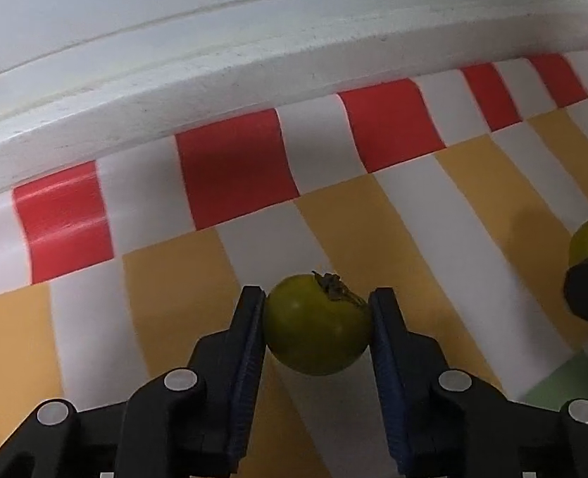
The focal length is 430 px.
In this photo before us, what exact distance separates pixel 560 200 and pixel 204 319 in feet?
0.531

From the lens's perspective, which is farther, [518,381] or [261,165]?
[261,165]

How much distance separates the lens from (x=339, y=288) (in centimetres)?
11.1

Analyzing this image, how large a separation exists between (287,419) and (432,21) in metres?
0.181

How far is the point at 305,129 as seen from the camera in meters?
0.178

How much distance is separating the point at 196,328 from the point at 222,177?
62 millimetres

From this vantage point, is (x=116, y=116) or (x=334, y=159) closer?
(x=116, y=116)

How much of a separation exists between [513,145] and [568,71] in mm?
96

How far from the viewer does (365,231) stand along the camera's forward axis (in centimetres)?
16.3

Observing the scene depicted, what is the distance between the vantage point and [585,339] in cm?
13.5

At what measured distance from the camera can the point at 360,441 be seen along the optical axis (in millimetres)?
119

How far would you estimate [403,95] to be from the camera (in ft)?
0.626

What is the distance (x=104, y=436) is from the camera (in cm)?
7.2

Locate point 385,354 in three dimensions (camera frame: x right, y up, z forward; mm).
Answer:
(20, -26, 92)

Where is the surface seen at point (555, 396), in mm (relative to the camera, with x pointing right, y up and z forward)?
(89, -58, 124)

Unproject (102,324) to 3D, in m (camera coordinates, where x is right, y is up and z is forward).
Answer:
(-0.066, -0.031, 0.139)

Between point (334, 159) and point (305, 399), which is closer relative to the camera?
point (305, 399)

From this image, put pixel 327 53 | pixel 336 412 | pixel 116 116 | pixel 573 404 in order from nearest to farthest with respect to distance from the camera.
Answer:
pixel 573 404 < pixel 336 412 < pixel 116 116 < pixel 327 53

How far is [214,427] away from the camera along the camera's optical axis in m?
0.074

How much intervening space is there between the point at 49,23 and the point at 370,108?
139 millimetres

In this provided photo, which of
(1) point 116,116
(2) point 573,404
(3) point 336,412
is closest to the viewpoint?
(2) point 573,404

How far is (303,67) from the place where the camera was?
16.8 centimetres

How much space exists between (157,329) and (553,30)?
0.277m
